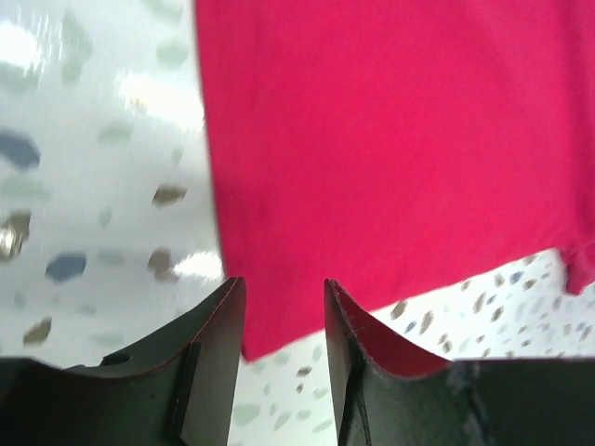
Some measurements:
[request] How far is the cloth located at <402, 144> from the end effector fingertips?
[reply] roughly 14.4 centimetres
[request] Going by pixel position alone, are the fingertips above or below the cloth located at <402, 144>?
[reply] below
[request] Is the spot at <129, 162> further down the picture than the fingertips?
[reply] no
